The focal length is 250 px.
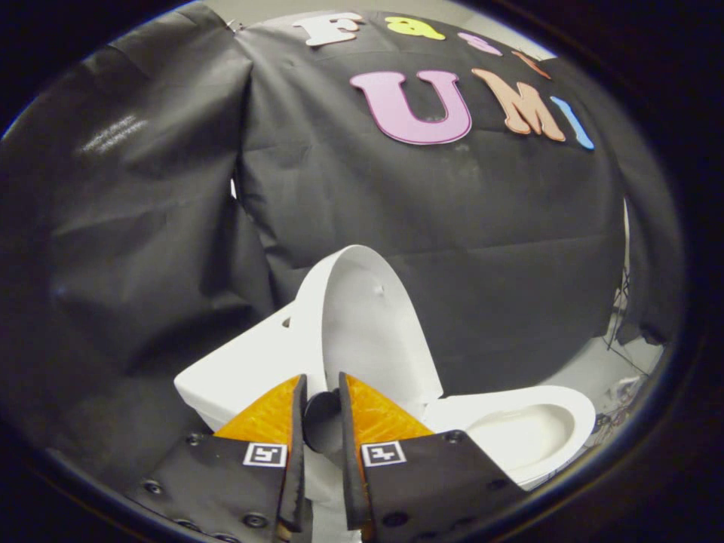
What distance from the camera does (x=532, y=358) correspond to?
0.661 metres

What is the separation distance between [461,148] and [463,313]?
494mm

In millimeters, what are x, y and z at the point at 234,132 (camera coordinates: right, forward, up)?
(-276, 424, 374)

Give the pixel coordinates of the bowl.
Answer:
(518,431)

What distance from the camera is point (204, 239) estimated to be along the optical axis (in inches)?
13.10

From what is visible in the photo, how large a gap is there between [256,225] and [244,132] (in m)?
0.301

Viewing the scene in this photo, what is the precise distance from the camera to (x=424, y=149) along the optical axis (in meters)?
0.525

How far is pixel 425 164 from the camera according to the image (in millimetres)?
536

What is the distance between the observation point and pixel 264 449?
0.057 m

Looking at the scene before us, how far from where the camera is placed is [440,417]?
0.405 m

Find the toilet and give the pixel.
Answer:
(231, 376)

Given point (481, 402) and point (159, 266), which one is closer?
point (159, 266)

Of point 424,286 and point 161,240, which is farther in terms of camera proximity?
point 424,286

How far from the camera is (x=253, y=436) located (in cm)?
6.6

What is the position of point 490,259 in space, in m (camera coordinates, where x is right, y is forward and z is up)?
(0.339, 0.587, 0.040)

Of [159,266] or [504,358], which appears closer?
[159,266]

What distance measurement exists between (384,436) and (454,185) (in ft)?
1.992

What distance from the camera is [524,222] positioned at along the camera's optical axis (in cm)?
55.7

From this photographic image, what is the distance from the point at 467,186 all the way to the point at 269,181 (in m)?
0.486
